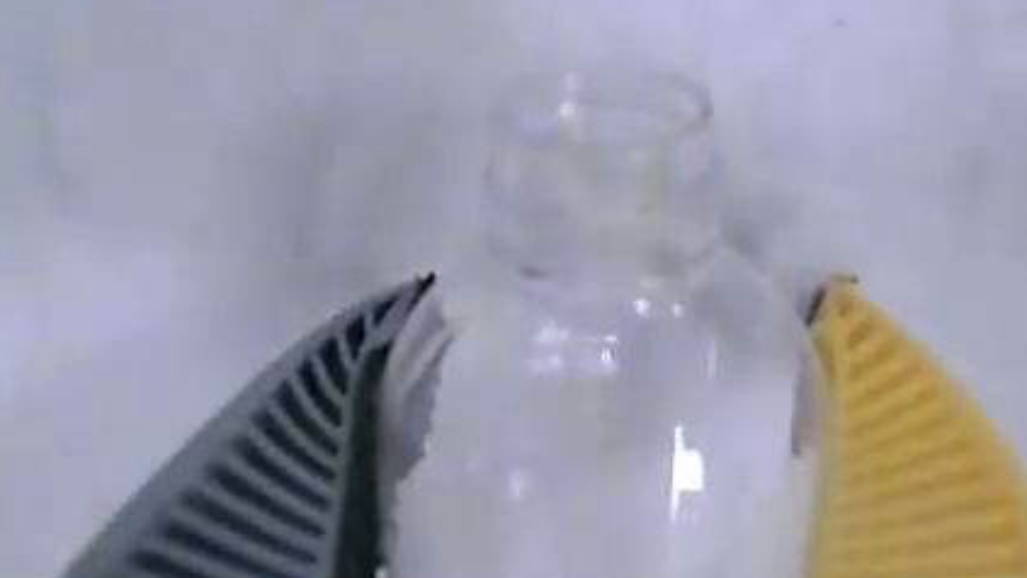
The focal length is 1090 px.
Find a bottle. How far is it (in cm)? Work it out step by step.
Pixel: (603, 394)
Endpoints: (384, 398), (819, 398)
Span in the image = 819 - 384 = 435 px
Actual span: about 4.4 cm
Distance = focal length * actual span / span in the image = 1090 * 4.4 / 435 = 11.0 cm
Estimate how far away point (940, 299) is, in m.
0.15
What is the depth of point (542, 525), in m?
0.10
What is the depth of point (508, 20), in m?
0.14
